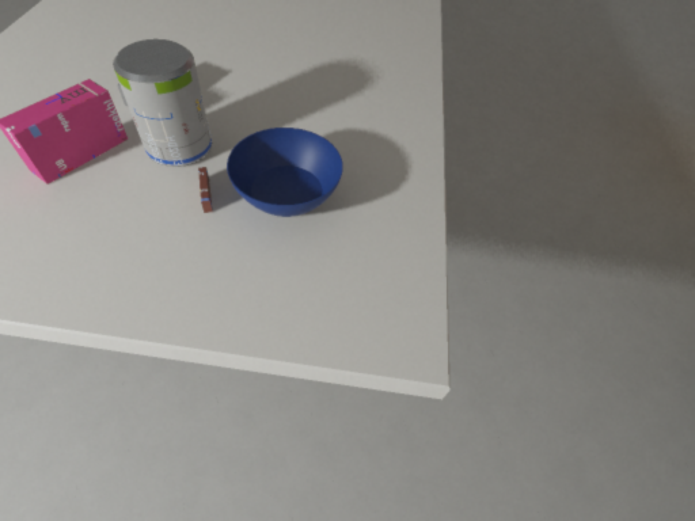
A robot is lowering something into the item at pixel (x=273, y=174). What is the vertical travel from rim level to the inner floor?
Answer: approx. 0.037 m
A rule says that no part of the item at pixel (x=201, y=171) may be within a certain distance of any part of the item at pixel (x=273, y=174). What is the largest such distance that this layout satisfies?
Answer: approx. 0.029 m
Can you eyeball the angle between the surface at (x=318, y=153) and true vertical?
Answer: approx. 28°
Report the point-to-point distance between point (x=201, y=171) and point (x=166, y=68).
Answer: approx. 0.102 m
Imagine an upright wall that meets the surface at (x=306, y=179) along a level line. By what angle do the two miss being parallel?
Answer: approx. 89°
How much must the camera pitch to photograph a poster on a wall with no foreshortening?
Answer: approx. 54°
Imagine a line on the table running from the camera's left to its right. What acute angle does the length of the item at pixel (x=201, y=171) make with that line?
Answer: approx. 76°
